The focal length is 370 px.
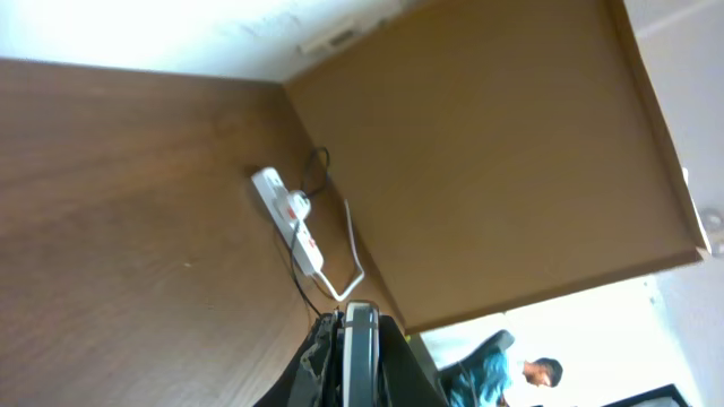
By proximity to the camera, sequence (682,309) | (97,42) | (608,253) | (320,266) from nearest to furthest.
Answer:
1. (97,42)
2. (320,266)
3. (608,253)
4. (682,309)

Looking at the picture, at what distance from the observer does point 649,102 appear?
829 millimetres

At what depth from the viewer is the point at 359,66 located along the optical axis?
3.101 ft

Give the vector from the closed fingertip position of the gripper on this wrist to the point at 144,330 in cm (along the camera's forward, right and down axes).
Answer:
(24.8, -20.5, 8.5)

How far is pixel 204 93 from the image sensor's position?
0.613 m

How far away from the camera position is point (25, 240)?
0.286 metres

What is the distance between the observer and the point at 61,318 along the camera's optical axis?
286 millimetres

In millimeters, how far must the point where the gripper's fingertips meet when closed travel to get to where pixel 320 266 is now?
607

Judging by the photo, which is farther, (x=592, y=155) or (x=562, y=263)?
(x=562, y=263)

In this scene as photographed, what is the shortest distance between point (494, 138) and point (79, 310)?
0.886m

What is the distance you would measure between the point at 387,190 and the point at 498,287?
421 mm

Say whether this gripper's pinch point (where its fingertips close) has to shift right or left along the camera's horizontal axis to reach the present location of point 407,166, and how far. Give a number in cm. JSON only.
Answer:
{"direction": "right", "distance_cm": 12.3}

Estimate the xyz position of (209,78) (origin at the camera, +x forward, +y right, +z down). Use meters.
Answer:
(0.648, -0.271, -0.223)

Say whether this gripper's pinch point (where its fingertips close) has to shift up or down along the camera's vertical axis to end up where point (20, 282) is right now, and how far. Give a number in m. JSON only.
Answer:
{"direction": "down", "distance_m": 0.024}

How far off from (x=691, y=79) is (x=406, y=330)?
6.545 ft

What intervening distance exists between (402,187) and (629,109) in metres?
0.571

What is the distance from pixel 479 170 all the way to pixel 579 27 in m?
0.390

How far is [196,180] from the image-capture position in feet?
1.649

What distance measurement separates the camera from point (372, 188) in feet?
3.373

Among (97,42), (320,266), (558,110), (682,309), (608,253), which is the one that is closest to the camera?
(97,42)

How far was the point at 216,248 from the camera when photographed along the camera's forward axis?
0.484 metres

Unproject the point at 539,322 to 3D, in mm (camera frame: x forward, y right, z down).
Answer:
(2733, 1320, 887)

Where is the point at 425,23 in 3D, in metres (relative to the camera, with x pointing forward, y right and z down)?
(0.888, 0.154, -0.440)

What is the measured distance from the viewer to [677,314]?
8.313ft

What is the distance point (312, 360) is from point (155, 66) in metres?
0.558

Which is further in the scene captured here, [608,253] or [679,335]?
[679,335]

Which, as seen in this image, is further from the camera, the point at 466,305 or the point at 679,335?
the point at 679,335
